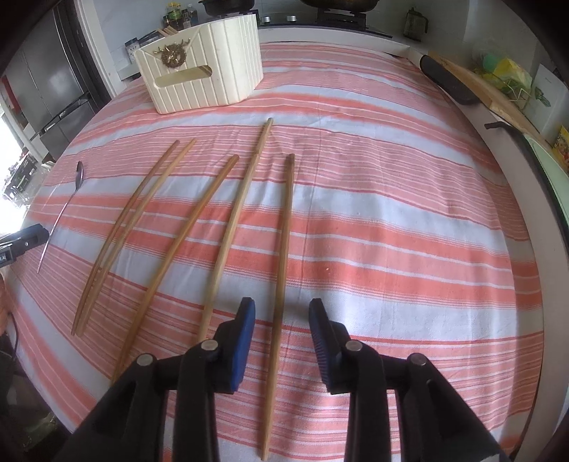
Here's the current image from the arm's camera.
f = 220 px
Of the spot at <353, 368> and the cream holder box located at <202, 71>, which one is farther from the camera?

The cream holder box located at <202, 71>

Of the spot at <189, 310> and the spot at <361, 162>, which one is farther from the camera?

The spot at <361, 162>

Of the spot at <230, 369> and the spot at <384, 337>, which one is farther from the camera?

The spot at <384, 337>

